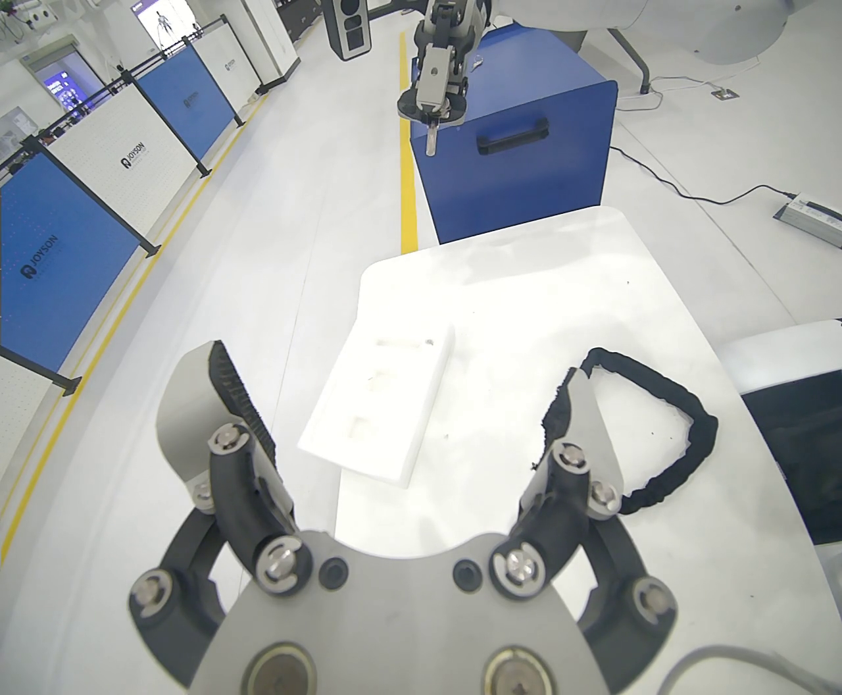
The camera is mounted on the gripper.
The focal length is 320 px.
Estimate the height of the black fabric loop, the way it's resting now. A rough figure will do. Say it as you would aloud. Three centimetres
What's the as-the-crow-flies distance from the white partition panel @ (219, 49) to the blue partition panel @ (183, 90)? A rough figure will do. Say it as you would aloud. One hundred twenty-nine centimetres
